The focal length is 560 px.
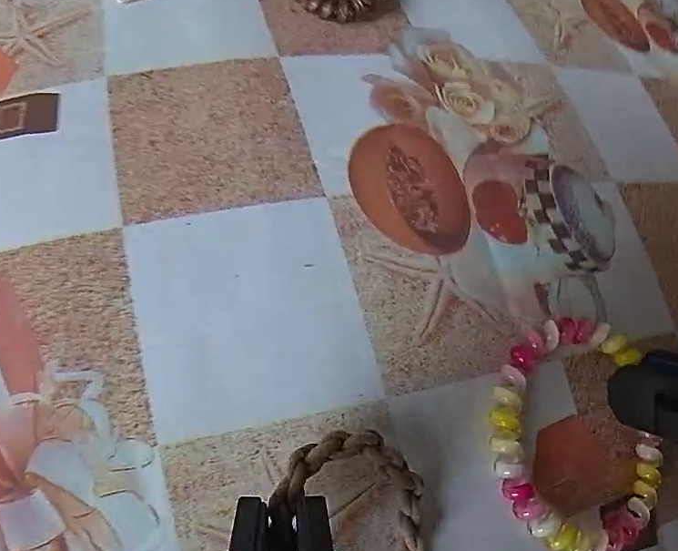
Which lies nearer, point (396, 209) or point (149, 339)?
point (149, 339)

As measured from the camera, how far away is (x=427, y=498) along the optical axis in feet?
0.475

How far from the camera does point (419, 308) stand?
0.555ft

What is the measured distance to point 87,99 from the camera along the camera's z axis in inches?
6.97

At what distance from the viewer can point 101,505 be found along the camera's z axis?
0.409ft

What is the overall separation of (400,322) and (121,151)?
0.104 m

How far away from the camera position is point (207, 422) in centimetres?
14.1

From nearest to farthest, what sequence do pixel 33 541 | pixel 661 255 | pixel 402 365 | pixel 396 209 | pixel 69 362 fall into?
pixel 33 541 < pixel 69 362 < pixel 402 365 < pixel 396 209 < pixel 661 255

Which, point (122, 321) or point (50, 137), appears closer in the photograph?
point (122, 321)

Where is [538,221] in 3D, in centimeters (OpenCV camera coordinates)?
(7.3, -2.1, 19.6)

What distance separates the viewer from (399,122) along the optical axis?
7.89 inches

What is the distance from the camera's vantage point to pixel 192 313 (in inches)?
6.01

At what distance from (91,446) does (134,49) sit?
14.5 centimetres

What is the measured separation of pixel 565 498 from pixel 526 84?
170 mm

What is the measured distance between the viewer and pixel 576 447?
0.532 ft

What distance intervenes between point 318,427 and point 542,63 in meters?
0.199

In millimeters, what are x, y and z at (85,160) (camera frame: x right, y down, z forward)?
(-80, -40, 166)

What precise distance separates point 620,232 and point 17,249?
215 millimetres

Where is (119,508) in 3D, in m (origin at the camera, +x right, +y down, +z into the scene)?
(-0.055, 0.058, 0.126)

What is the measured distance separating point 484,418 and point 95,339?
11.4cm

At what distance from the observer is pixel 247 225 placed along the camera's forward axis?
168mm

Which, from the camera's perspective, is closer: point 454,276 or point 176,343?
point 176,343

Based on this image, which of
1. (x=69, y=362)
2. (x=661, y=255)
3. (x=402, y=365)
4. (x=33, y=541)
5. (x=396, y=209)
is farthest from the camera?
(x=661, y=255)
